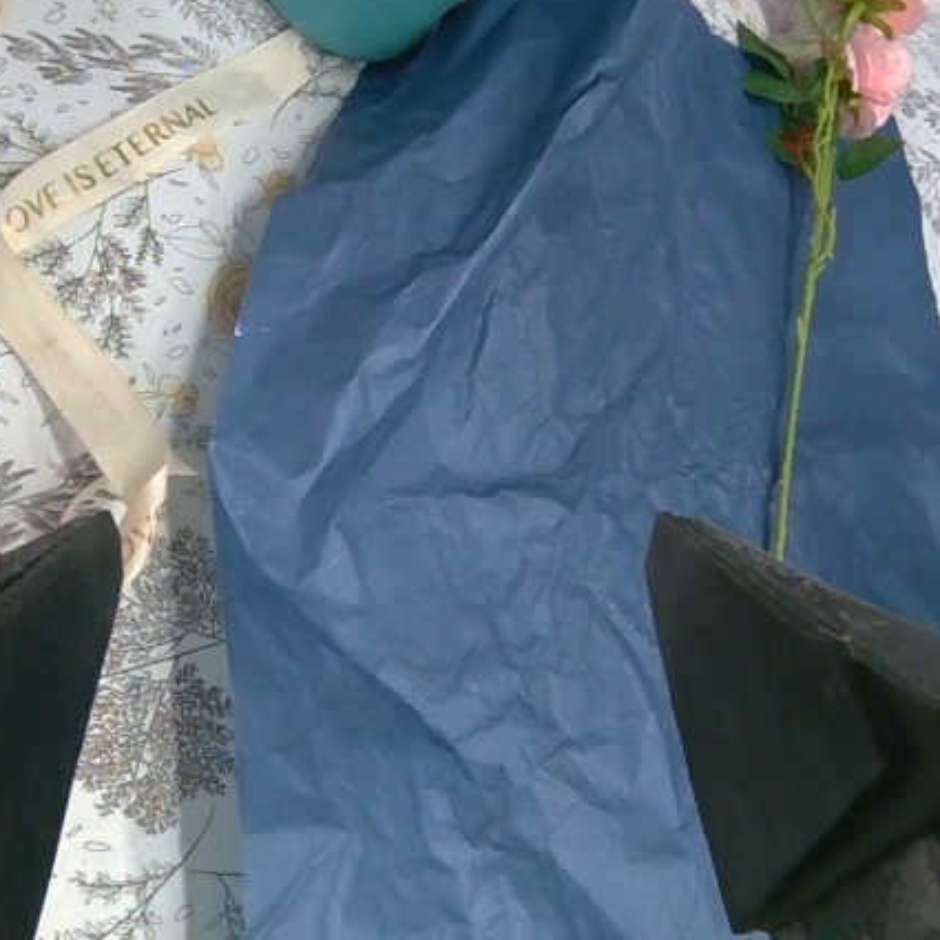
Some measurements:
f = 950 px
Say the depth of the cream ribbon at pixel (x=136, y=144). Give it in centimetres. From where the picture was taken, the cream ribbon at pixel (x=136, y=144) is about 38.1 centimetres away.
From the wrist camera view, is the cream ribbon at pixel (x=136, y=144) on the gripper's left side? yes
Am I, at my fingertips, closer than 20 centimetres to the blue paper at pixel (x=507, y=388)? no
